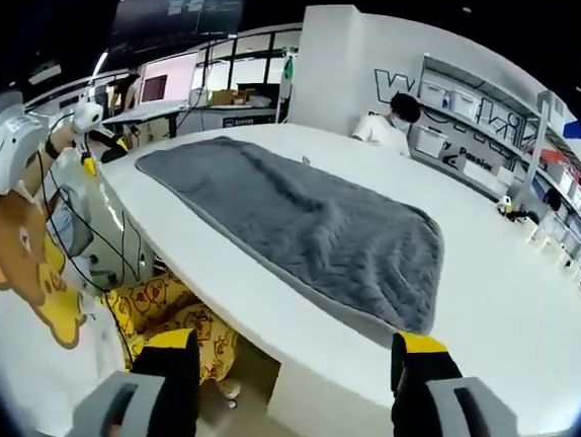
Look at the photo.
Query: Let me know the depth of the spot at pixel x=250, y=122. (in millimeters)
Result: Roughly 2670mm.
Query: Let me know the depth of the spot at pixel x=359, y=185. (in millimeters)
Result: Roughly 477mm.
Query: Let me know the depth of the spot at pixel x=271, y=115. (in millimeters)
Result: Roughly 2875mm.
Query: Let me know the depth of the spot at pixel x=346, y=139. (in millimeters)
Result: Roughly 1092mm.
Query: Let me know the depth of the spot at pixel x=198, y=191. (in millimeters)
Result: Roughly 340mm.
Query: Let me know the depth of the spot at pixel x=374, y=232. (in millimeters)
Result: Roughly 294mm.
